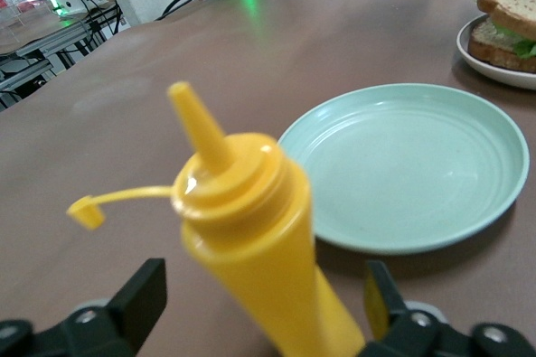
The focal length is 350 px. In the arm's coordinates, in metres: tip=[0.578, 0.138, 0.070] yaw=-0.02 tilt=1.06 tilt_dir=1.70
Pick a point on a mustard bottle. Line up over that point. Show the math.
Mustard bottle: pixel (239, 194)
Spot straight below the gripper: (305, 337)
Offset right in the image ~ 0.015 m, after correcting for the viewing angle (in raw pixels, the point is left of the landing spot)
Offset up in the image ~ -0.025 m, after correcting for the viewing angle (in raw pixels, the point is above the landing spot)
Image right, in the arm's axes = (cos(yaw), sin(yaw)) = (cos(-0.02), sin(-0.02)) = (1.000, -0.020)
Image up, in the arm's axes = (-sin(yaw), cos(yaw)) = (0.020, 1.000)
Move = offset right * image right + offset up * image up = 0.015 * (1.000, -0.020) + (-0.025) * (0.020, 1.000) = (0.014, -0.025) m
Goal = tip + move = (0.578, 0.138) + (0.014, -0.025) = (0.592, 0.113) m
Distance to move = sqrt(0.014**2 + (-0.025)**2) = 0.029 m
Already lined up (within 0.02 m)? 0.029 >= 0.02, so no
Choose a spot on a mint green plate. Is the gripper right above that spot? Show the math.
Mint green plate: pixel (412, 166)
Spot straight below the gripper: (305, 337)
Offset right in the image ~ 0.097 m
Offset up in the image ~ 0.120 m
Image right, in the arm's axes = (cos(yaw), sin(yaw)) = (cos(-0.02), sin(-0.02)) = (1.000, -0.020)
Image up, in the arm's axes = (-sin(yaw), cos(yaw)) = (0.020, 1.000)
Move = offset right * image right + offset up * image up = 0.097 * (1.000, -0.020) + 0.120 * (0.020, 1.000) = (0.099, 0.118) m
Goal = tip + move = (0.578, 0.138) + (0.099, 0.118) = (0.677, 0.256) m
Distance to move = sqrt(0.099**2 + 0.118**2) = 0.154 m
Lined up (within 0.02 m)? 0.154 >= 0.02, so no
